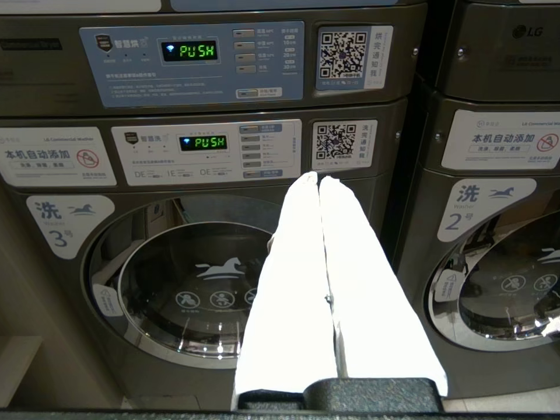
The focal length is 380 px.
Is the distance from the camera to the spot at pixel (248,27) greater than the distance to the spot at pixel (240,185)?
No
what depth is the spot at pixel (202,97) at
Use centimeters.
54.0 centimeters
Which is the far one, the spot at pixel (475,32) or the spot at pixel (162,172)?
The spot at pixel (162,172)
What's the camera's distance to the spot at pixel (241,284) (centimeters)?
82.0 centimeters
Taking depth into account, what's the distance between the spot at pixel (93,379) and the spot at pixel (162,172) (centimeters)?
71.7 centimeters
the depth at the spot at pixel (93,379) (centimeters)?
101.0 centimeters
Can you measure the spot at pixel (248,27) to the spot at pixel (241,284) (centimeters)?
51.6 centimeters
